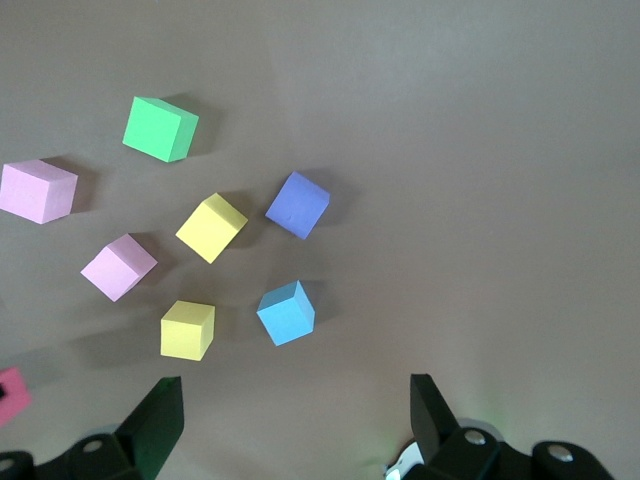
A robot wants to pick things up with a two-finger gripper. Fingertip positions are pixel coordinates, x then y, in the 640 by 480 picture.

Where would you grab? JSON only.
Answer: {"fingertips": [[191, 207], [236, 245]]}

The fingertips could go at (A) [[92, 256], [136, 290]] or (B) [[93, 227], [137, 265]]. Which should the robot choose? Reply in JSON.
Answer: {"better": "A", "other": "finger_hits_object"}

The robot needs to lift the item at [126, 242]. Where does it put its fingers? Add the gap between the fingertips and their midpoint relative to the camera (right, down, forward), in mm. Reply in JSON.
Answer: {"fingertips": [[102, 243], [141, 289]], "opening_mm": 86, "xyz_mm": [-293, 37, 563]}

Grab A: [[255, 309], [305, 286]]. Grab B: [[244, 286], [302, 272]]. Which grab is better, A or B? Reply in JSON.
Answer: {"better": "A", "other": "misses"}

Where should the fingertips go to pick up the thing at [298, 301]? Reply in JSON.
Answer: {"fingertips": [[257, 303], [318, 313]]}

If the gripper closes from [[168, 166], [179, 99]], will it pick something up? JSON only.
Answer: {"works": true}

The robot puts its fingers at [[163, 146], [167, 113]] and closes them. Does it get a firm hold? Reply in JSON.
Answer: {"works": false, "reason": "too_narrow"}

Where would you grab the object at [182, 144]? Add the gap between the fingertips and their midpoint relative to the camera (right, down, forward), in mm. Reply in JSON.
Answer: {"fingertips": [[154, 161], [170, 94]], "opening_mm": 89, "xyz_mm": [-207, -145, 498]}

